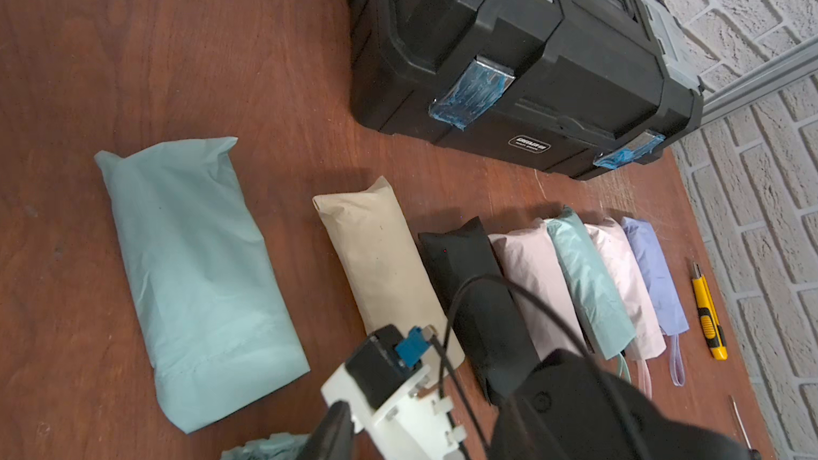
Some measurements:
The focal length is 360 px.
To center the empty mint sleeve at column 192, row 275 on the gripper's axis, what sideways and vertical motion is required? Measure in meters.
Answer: 0.154 to the left and 0.054 down
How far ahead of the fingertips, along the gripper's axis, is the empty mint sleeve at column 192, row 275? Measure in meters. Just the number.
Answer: 0.126
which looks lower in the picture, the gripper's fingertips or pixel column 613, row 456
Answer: pixel column 613, row 456
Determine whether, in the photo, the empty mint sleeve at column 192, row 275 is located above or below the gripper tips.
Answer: above
